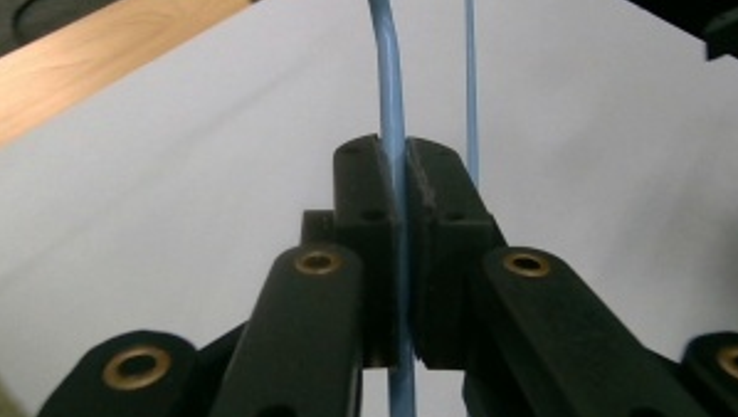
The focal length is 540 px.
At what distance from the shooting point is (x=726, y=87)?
0.494 metres

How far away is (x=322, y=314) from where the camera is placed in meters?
0.068

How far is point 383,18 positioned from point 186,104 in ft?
0.968

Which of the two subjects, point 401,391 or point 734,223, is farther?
point 734,223

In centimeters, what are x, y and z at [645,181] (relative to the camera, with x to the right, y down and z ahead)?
(21.1, -2.0, 41.4)

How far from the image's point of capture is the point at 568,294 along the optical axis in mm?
73

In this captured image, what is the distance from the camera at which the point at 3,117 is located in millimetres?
381

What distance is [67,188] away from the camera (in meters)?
0.335

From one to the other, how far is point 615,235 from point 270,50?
11.65 inches

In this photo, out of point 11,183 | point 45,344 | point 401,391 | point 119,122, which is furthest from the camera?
point 119,122

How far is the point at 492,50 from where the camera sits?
0.474 meters

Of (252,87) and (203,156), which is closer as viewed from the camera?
(203,156)

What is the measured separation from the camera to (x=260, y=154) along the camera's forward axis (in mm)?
372

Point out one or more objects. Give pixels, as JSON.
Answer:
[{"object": "thin blue wire", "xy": [398, 186]}]

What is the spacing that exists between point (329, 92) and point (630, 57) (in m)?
0.285

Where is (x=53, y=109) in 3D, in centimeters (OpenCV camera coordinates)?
(-23.2, -7.2, 39.2)

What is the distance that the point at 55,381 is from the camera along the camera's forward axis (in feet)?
0.884

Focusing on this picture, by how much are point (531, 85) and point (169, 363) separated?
1.447 feet
